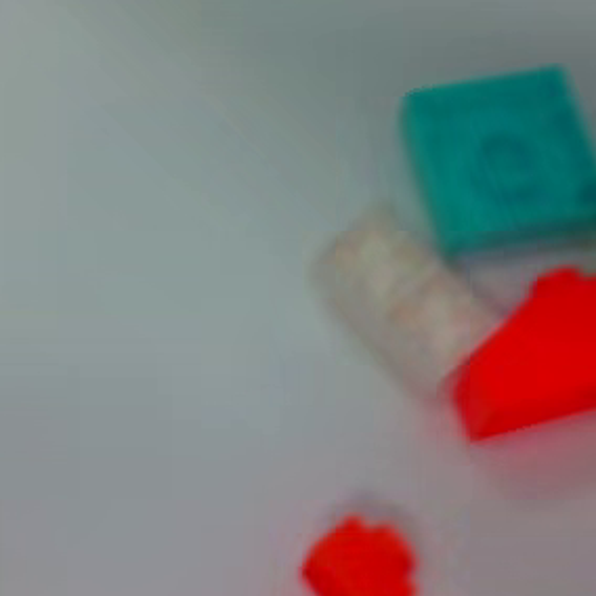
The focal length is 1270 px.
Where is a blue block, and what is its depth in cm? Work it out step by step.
Position in the image: (506, 166)
Edge pixels: (418, 175), (591, 143)
Span in the image = sqrt((591 - 418)^2 + (175 - 143)^2) = 176 px
Actual span ≈ 3.4 cm
Depth = focal length * actual span / span in the image = 1270 * 3.4 / 176 = 24.5 cm
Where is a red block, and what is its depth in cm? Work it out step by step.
Position in the image: (576, 349)
Edge pixels: (533, 289), (566, 415)
Span in the image = sqrt((566 - 533)^2 + (415 - 289)^2) = 130 px
Actual span ≈ 2.2 cm
Depth = focal length * actual span / span in the image = 1270 * 2.2 / 130 = 21.5 cm
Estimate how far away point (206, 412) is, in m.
0.223
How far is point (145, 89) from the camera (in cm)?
25.3
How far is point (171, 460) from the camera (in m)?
0.219
